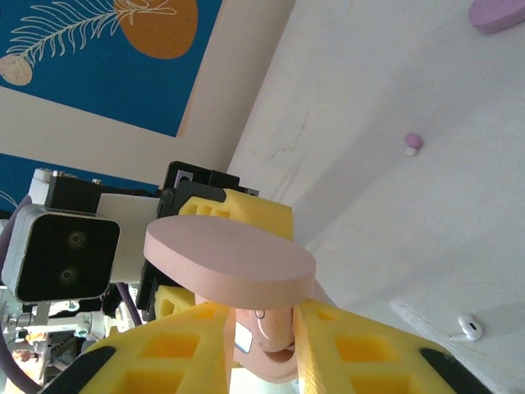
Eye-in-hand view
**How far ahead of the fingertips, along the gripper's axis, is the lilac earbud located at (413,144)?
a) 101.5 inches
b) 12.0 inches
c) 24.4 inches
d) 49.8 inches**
b

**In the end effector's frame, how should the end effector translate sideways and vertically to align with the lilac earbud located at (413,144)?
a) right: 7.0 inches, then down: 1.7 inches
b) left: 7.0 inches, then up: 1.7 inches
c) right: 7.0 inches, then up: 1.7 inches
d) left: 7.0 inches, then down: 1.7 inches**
a

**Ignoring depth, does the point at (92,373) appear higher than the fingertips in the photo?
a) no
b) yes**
a

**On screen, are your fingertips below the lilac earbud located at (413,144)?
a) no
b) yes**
b

